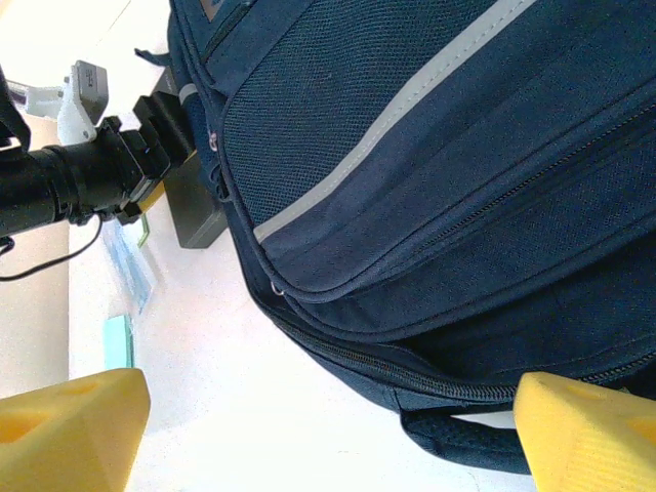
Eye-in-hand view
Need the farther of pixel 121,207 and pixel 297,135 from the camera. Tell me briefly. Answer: Pixel 121,207, I'd say.
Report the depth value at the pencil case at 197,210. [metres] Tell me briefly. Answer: Estimated at 0.373 meters.
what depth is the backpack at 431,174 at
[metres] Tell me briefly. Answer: 0.166 meters.
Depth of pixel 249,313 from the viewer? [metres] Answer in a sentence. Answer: The camera is 0.353 meters from pixel 249,313.
